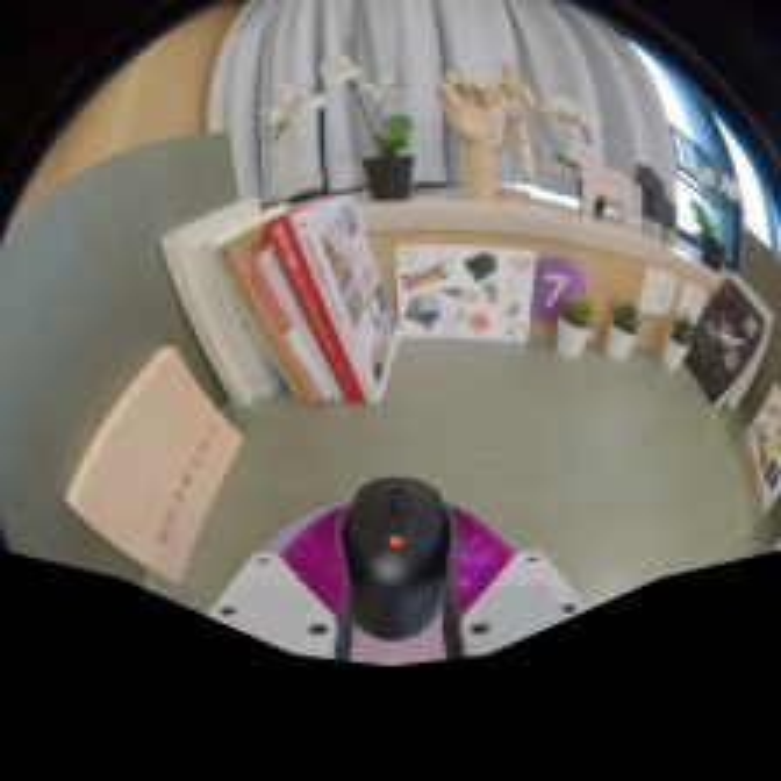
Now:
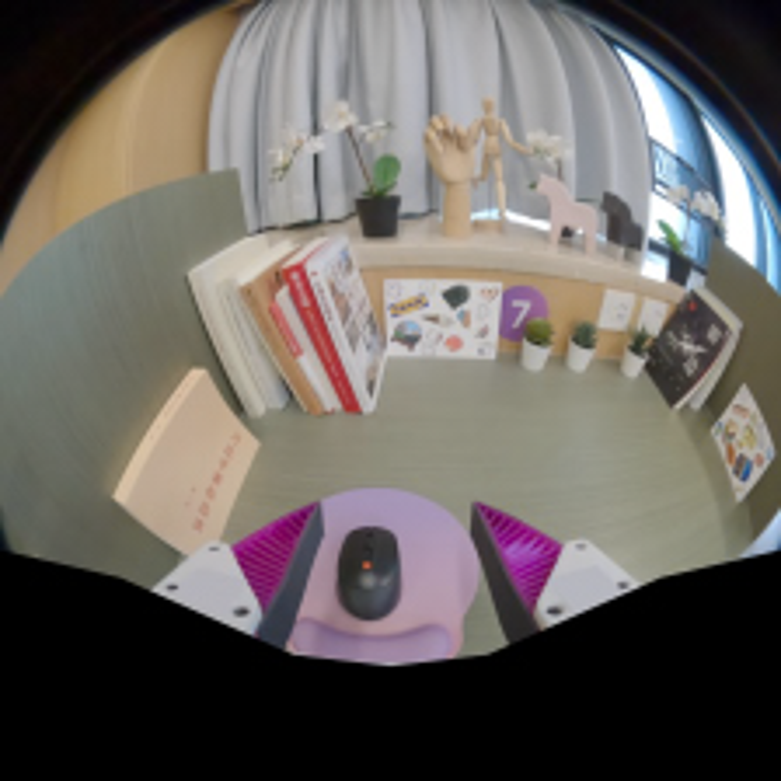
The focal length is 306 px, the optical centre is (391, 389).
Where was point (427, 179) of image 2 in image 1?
[444, 147]
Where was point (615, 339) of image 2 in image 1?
[656, 325]
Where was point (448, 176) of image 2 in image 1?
[467, 132]
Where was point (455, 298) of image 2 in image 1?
[479, 268]
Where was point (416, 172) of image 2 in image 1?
[432, 138]
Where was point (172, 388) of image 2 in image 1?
[137, 372]
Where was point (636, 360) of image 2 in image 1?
[678, 350]
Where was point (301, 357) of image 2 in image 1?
[290, 332]
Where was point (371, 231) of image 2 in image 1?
[380, 193]
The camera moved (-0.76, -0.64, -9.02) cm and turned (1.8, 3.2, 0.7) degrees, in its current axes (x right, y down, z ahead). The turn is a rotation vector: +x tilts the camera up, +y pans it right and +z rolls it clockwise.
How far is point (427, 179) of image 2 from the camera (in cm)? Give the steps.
Same point in image 1: (444, 147)
Lens distortion: too large to triangulate
Depth: about 66.1 cm
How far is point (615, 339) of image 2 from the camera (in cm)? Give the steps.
Same point in image 1: (656, 325)
Lens distortion: too large to triangulate
Depth: about 52.8 cm
